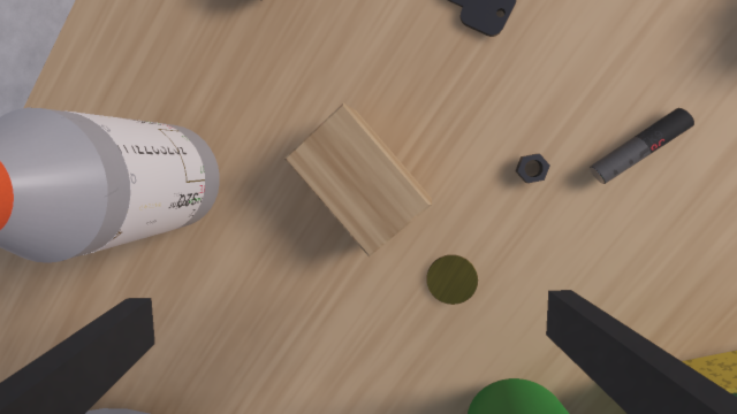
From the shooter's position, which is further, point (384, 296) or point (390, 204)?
point (384, 296)

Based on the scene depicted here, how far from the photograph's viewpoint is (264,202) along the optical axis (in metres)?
0.23

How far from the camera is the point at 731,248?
196 mm

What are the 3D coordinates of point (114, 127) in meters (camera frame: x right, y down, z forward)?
(-0.100, -0.032, 0.167)

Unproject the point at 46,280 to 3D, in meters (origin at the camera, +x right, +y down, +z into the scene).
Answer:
(-0.192, 0.044, 0.252)

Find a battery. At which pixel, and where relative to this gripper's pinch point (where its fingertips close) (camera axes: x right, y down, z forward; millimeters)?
[641,145], offset (125, -58, 69)

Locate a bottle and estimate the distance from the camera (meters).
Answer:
[97, 182], 0.147 meters

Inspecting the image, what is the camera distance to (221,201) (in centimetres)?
23.0

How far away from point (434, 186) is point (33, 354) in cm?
26.4

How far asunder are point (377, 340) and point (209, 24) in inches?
7.42

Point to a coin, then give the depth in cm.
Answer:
(451, 280), 21.5 cm

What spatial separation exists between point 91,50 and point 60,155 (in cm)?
12.4

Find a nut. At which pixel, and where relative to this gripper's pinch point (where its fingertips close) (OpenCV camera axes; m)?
[541, 170], offset (0.086, -0.048, 0.082)

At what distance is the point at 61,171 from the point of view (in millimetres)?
140

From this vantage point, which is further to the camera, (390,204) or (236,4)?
(236,4)

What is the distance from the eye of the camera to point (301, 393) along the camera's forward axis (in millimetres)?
237

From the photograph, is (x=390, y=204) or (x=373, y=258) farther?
(x=373, y=258)

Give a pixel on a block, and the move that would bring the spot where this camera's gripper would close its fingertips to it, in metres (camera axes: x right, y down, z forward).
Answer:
[358,178], offset (0.000, -0.043, 0.067)

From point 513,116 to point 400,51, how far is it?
0.06m

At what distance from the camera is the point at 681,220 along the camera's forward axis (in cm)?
19.8

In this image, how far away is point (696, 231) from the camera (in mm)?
197

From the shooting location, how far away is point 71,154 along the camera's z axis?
0.14 meters
